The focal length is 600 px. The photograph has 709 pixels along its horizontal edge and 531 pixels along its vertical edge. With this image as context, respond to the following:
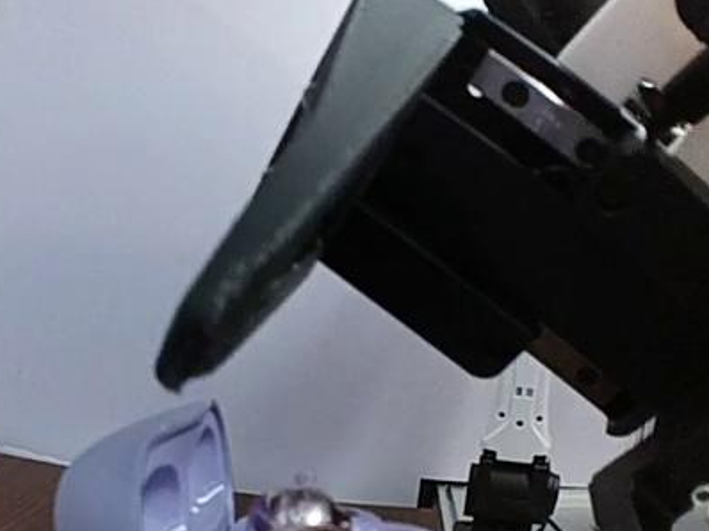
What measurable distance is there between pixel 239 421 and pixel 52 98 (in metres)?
0.531

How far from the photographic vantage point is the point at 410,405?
76.5 cm

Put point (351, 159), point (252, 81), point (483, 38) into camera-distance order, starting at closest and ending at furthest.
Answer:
point (351, 159), point (483, 38), point (252, 81)

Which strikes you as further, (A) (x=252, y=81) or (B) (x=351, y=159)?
(A) (x=252, y=81)

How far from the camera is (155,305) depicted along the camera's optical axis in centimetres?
77.5

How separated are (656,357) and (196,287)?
0.110m

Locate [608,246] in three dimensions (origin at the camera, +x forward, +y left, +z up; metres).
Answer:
(0.119, -0.054, 0.004)

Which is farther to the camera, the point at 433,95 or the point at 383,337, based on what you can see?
the point at 383,337

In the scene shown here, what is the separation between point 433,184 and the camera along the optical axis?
5.24 inches

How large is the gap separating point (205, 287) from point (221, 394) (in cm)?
74.2

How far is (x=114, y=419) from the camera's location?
78.7cm

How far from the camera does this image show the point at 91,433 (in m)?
0.790

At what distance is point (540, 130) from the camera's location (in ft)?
0.395

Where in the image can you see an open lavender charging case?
(138, 514)

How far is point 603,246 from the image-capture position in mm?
122

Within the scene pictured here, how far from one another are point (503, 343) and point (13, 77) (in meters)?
0.880

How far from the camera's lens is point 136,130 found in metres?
0.762

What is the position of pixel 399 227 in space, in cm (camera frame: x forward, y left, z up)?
(13.5, -1.0, 0.9)
